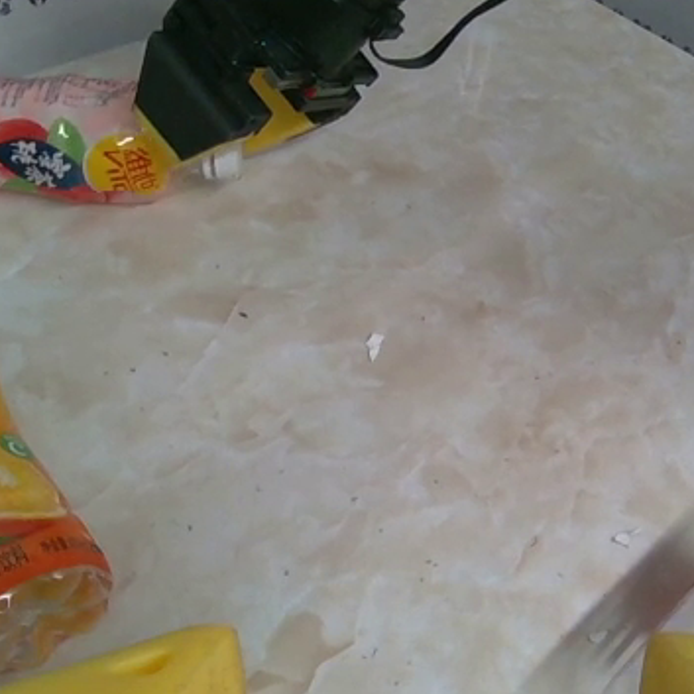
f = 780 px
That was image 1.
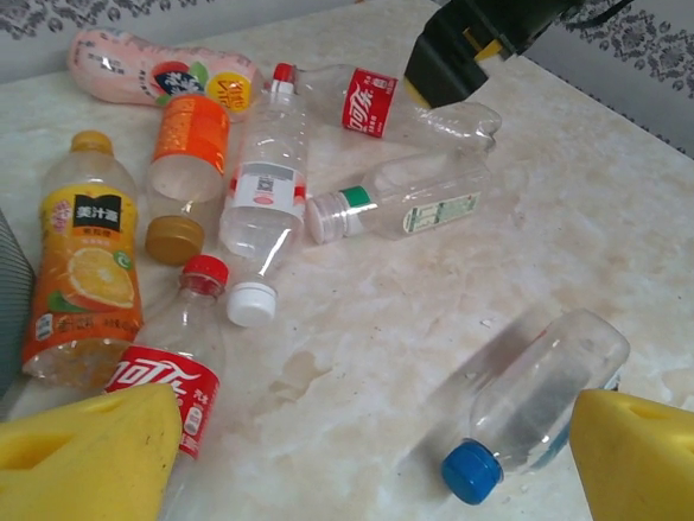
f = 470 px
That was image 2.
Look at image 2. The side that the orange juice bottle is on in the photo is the left.
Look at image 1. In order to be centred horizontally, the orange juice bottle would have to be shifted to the right.
